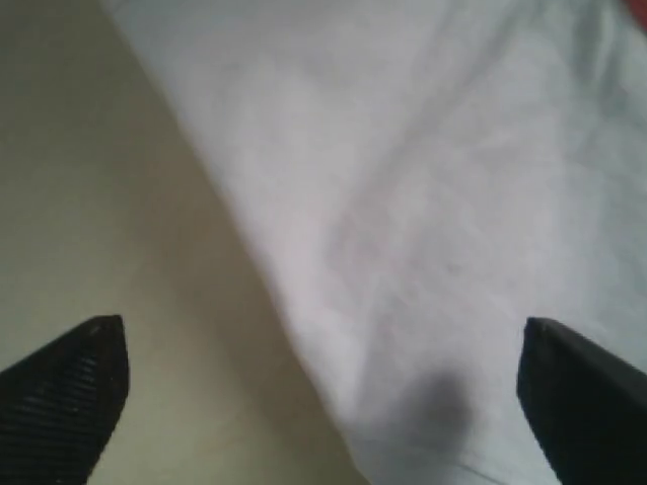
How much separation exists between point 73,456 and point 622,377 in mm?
102

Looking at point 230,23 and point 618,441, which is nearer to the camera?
point 618,441

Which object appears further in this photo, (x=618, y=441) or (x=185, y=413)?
(x=185, y=413)

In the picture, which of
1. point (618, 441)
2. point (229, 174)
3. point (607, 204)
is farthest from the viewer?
point (229, 174)

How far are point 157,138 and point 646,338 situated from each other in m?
0.17

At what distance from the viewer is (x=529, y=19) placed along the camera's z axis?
147 millimetres

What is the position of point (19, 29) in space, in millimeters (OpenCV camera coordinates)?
(-125, -88, 203)

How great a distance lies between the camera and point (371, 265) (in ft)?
0.54

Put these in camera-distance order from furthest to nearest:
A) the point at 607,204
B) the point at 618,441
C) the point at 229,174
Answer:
the point at 229,174
the point at 607,204
the point at 618,441

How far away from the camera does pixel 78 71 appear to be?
0.20 metres

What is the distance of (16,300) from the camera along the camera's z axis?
0.21 meters

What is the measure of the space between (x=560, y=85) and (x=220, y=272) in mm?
127

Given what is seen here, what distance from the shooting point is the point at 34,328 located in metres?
0.21

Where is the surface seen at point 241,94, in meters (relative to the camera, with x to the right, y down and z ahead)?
(-0.029, -0.053, 0.178)

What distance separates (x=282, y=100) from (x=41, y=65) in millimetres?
107

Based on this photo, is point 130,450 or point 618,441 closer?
point 618,441

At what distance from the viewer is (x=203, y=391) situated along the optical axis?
0.19 metres

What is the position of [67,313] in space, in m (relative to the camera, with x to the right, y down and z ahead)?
(-0.102, 0.028, 0.202)

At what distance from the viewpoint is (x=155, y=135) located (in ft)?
0.62

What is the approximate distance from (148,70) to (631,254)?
174 millimetres

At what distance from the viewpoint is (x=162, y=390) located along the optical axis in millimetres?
191

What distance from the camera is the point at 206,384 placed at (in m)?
0.19

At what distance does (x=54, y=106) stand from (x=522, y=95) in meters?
0.18
